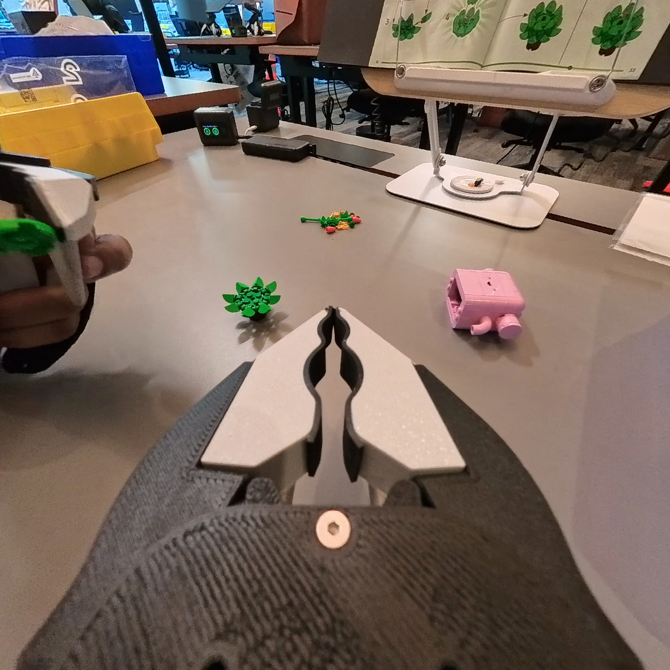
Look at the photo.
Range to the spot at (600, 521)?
~5.9 inches
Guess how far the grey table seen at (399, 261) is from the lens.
~12.4 inches
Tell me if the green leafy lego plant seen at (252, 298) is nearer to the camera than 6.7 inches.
no
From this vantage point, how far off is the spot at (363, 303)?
~10.6 inches
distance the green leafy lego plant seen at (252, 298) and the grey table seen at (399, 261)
~6.6 inches
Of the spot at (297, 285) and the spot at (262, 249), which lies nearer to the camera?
the spot at (297, 285)
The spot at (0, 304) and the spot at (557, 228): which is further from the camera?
the spot at (557, 228)
